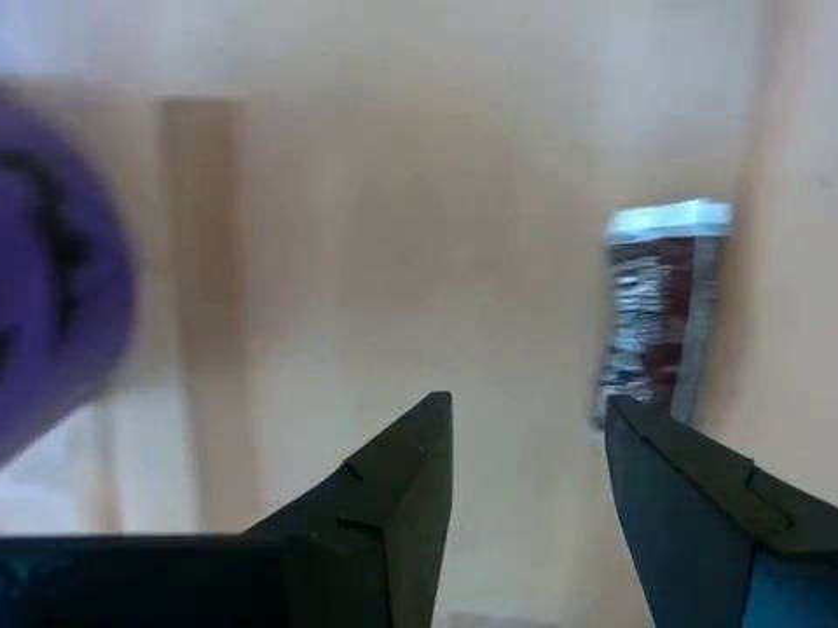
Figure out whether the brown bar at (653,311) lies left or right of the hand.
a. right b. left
a
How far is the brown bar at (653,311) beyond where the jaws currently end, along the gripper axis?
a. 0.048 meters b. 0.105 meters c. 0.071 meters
a
